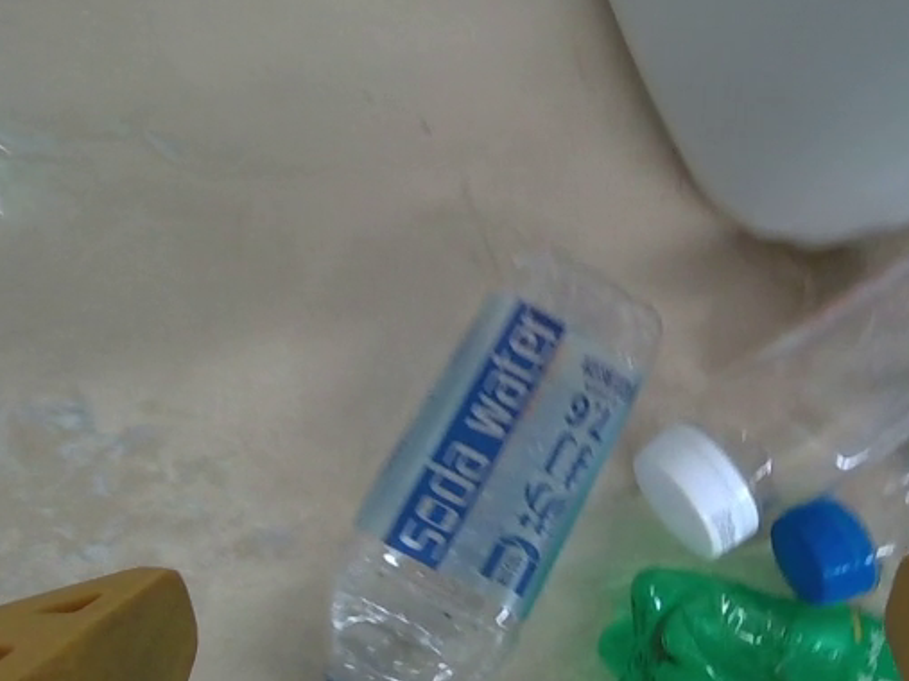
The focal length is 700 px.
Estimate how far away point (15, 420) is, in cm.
22.4
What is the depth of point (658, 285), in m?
0.271
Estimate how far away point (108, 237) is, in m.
0.242
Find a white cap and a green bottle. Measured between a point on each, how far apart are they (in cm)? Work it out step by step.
White cap: pixel (696, 488), depth ≈ 20.1 cm
Green bottle: pixel (743, 680), depth ≈ 19.6 cm
Offset in the image plane ≈ 5.5 cm
Depth offset = 20.1 - 19.6 = 0.5 cm
Total distance = √(offset in the image plane² + depth offset²) = √(5.5² + 0.5²) = 5.5 cm
